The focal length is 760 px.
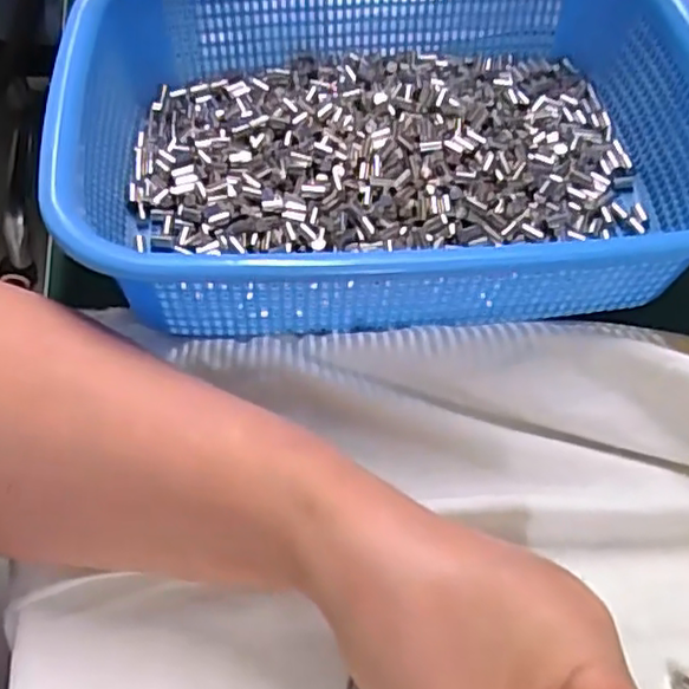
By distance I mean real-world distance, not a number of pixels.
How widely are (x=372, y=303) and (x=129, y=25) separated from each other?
0.205m

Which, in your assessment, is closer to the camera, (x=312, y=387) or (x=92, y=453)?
(x=92, y=453)

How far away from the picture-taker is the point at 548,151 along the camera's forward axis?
37.7 cm

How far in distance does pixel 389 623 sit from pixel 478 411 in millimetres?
112

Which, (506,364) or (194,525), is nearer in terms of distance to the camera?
(194,525)

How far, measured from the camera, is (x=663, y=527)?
0.287 m

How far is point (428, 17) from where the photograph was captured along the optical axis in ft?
1.320

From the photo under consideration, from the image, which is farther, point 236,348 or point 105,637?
point 236,348

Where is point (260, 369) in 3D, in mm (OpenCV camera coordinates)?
(-34, 10, 307)

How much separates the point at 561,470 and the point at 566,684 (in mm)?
102

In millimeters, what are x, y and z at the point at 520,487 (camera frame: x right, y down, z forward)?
(66, 53, 293)

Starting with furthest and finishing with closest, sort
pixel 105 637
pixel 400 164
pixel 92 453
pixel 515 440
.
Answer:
pixel 400 164
pixel 515 440
pixel 105 637
pixel 92 453

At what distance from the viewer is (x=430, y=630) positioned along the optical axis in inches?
8.15

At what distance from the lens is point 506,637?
20.5cm

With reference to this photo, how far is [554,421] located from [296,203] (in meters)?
0.150

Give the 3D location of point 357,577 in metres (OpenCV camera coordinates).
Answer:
(0.003, 0.064, 0.216)

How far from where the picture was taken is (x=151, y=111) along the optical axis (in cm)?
39.9

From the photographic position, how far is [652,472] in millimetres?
292

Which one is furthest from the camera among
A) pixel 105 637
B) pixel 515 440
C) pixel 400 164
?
pixel 400 164

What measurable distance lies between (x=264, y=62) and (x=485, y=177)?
143 millimetres

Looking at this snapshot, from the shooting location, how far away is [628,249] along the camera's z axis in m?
0.273

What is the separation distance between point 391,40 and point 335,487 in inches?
10.94

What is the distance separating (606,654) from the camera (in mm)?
205
